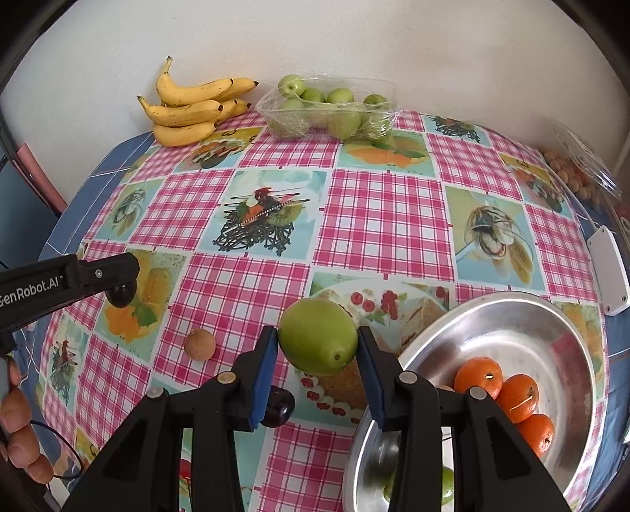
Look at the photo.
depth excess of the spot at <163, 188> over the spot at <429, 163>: 0.04 meters
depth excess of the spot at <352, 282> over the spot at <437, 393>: 0.12 meters
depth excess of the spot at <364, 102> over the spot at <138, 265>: 0.16 meters
